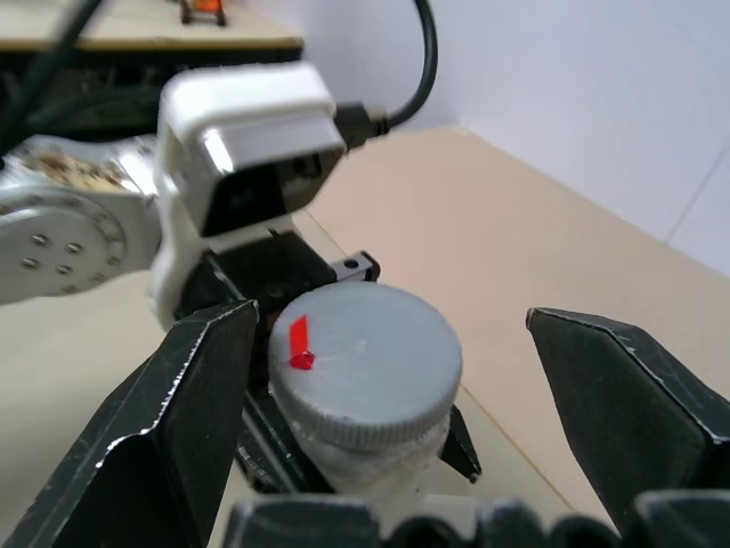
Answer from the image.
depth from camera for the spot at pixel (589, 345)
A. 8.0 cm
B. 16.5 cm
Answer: A
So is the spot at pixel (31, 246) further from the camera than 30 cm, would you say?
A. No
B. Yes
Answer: A
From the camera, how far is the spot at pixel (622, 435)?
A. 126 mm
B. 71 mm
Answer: B
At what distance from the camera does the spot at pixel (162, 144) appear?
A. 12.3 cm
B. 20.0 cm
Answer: A
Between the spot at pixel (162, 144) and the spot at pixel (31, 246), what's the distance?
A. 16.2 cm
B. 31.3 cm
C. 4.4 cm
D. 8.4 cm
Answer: D
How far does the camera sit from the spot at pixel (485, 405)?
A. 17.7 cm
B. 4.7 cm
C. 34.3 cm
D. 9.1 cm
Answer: C
